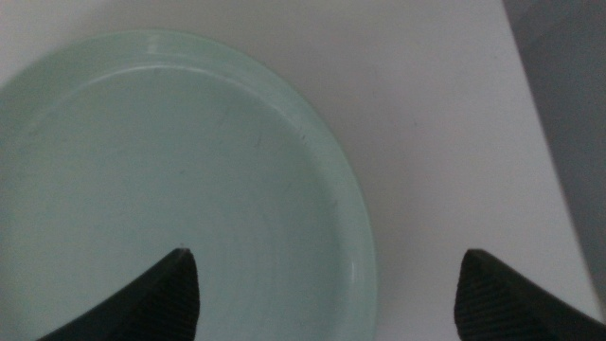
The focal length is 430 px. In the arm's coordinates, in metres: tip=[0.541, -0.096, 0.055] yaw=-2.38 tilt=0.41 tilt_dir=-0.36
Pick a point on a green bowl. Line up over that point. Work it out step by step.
Green bowl: pixel (169, 152)
Going straight down, the gripper lands at: (346, 249)
Error right in the image ~ -0.075 m
Error up in the image ~ 0.040 m
Image right, in the arm's axes = (cos(yaw), sin(yaw)) = (cos(-2.38), sin(-2.38)) = (-0.724, -0.690)
Image up, in the arm's axes = (-sin(yaw), cos(yaw)) = (0.690, -0.724)
Move = error right * image right + error up * image up = -0.075 * (-0.724, -0.690) + 0.040 * (0.690, -0.724) = (0.082, 0.023) m
Goal = tip + move = (0.541, -0.096) + (0.082, 0.023) = (0.623, -0.073) m
Length of the move = sqrt(0.082**2 + 0.023**2) = 0.085 m
Lined up before the move (within 0.02 m)? 0.085 >= 0.02, so no
